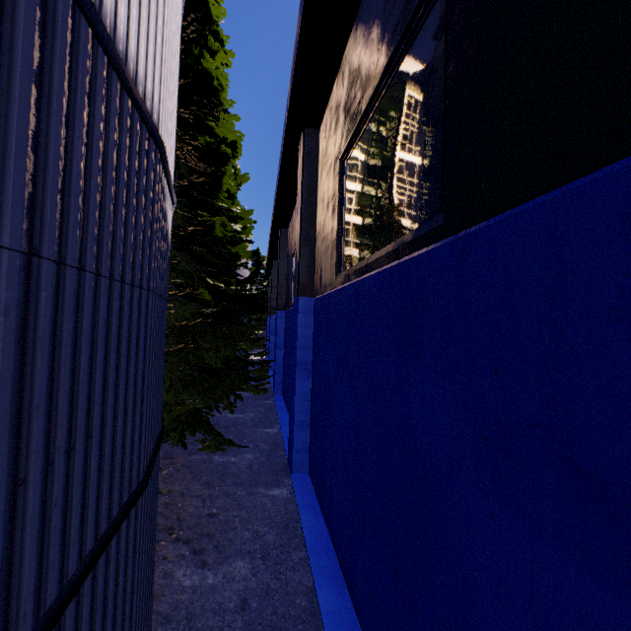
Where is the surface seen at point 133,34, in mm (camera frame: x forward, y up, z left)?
(2258, 2014, 1302)

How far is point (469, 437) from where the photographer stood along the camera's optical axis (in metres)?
2.35

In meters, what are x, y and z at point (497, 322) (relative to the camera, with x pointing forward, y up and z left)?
(2.12, -0.05, -1.22)

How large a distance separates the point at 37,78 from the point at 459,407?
10.2 feet

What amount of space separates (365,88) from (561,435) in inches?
221

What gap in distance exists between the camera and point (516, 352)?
1.96 m

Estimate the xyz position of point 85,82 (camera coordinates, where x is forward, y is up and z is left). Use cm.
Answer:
(168, 124, 122)

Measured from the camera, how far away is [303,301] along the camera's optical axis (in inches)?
359

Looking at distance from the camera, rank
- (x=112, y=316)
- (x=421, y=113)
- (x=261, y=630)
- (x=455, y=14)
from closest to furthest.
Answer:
(x=112, y=316) → (x=455, y=14) → (x=421, y=113) → (x=261, y=630)

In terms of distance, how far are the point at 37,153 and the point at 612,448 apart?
9.31 ft

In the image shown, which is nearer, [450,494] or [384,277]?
[450,494]

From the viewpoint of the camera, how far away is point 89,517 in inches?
75.0

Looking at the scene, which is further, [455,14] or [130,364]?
[455,14]

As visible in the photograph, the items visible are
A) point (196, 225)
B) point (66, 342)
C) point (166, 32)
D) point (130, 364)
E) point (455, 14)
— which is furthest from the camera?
point (196, 225)

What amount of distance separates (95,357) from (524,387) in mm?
2582

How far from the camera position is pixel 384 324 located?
403cm

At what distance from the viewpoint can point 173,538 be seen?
243 inches

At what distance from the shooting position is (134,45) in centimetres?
228

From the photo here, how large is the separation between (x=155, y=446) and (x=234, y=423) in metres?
10.4

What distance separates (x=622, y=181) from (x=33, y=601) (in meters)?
3.26

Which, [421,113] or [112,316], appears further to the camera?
[421,113]

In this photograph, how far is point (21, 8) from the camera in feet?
4.12

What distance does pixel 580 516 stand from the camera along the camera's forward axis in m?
1.54
